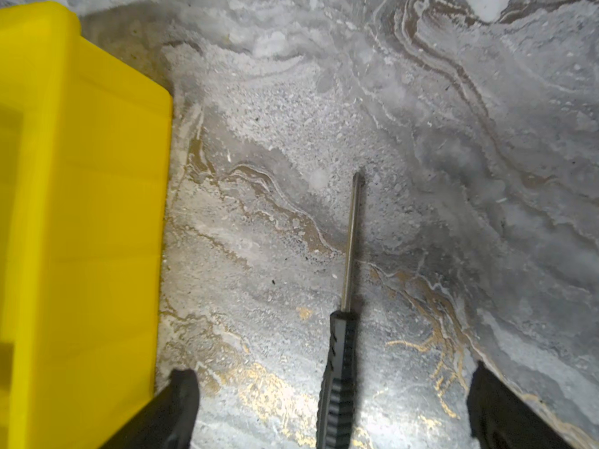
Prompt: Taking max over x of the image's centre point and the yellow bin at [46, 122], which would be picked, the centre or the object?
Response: the centre

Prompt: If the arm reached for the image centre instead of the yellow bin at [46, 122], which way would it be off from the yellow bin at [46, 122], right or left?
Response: right

